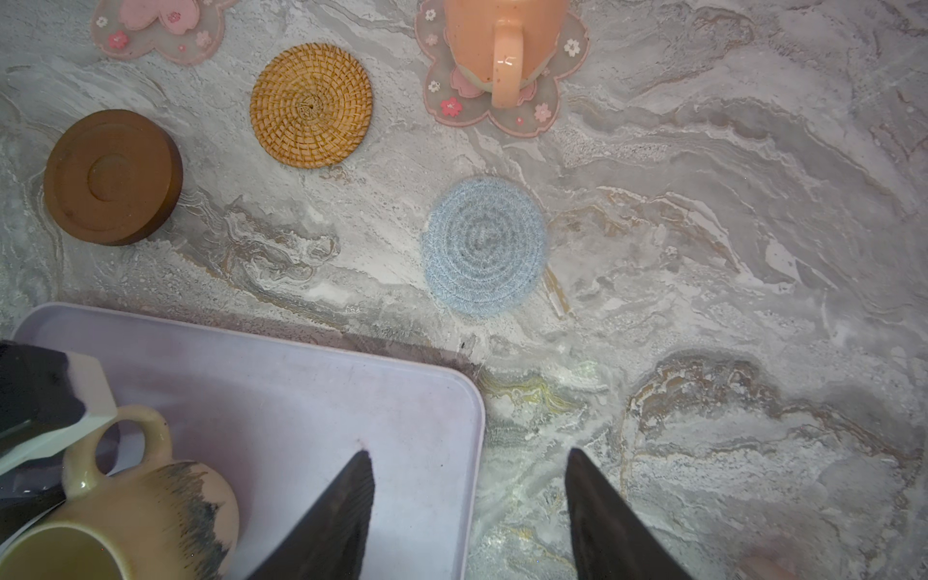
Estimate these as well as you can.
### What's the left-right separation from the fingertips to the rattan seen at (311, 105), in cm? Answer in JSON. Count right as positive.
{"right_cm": -13.7}

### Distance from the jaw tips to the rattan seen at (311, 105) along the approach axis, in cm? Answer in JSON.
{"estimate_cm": 25.6}

